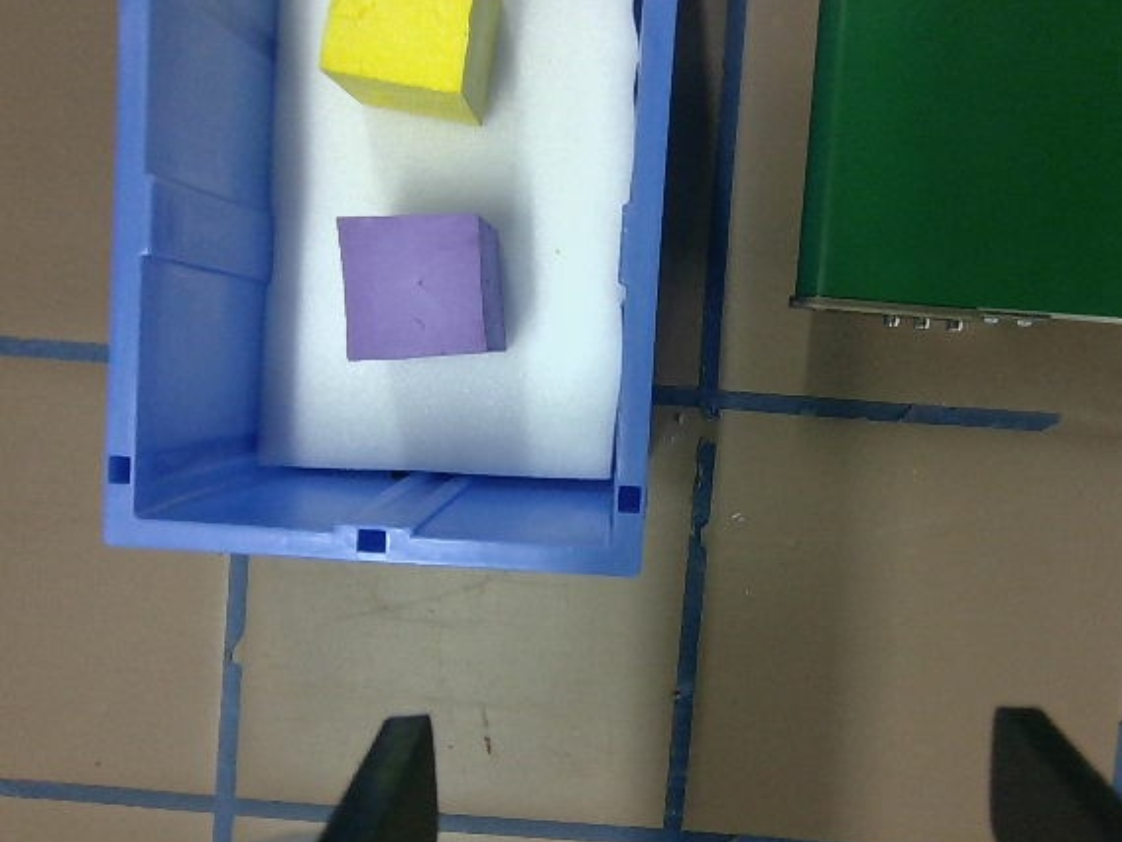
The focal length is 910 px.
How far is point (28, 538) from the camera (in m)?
0.475
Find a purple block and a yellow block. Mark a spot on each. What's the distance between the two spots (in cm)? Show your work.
Purple block: at (418, 286), depth ~ 37.3 cm
Yellow block: at (408, 26), depth ~ 36.7 cm
Difference across the image ~ 10.4 cm
Depth difference = 37.3 - 36.7 = 0.6 cm
Total distance = sqrt(difference across the image**2 + depth difference**2) = sqrt(10.4**2 + 0.6**2) = 10.4 cm
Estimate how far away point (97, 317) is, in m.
0.467
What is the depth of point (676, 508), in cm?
47.2
